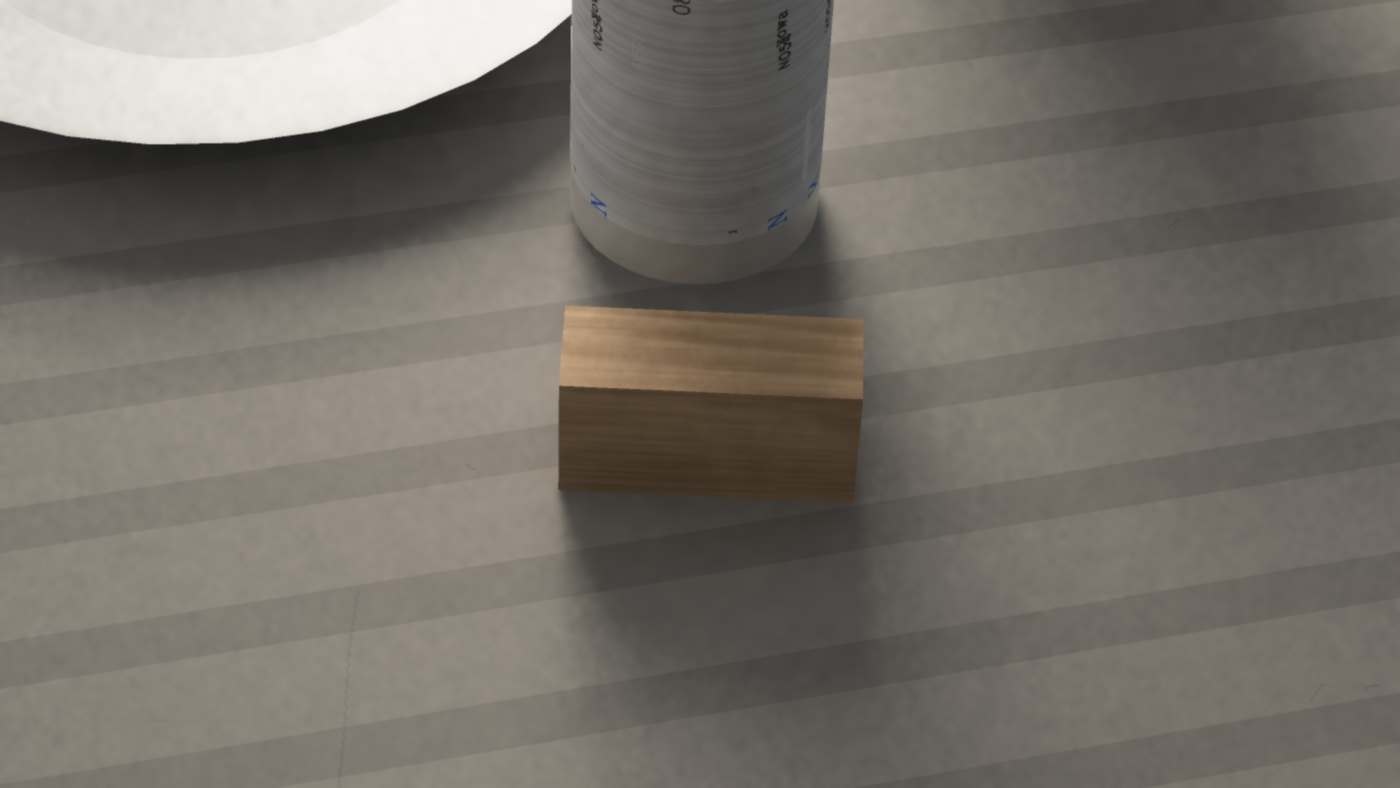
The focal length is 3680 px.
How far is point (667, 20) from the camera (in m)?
0.945
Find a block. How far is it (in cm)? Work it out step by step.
Pixel: (710, 404)
Edges: (559, 397), (861, 411)
Size in the image = sqrt((861 - 559)^2 + (411 - 397)^2) = 302 px
Physical size: about 7.7 cm
Depth = focal length * physical size / size in the image = 3680 * 7.7 / 302 = 93.8 cm
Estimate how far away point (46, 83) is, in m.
1.040
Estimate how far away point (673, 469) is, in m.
0.951
